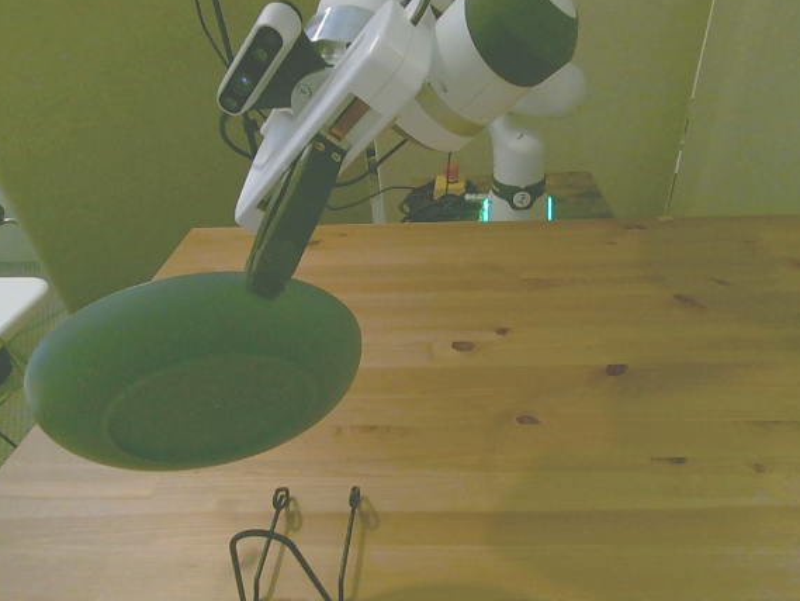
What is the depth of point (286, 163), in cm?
35.2
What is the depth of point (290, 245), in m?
0.30
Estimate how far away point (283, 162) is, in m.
0.35
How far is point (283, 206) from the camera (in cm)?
30.6
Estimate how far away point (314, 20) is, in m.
0.39
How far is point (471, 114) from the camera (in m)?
0.45
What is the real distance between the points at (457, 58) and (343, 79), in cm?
16.6
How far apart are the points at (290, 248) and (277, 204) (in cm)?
3.3
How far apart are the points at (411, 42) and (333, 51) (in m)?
0.09
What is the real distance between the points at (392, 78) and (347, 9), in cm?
13.5
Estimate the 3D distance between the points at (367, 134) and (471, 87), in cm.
14.8
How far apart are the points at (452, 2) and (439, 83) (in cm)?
19.9
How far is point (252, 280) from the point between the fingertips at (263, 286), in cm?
0.7
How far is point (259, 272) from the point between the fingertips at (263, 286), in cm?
1.0
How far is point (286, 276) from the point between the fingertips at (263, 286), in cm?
1.3
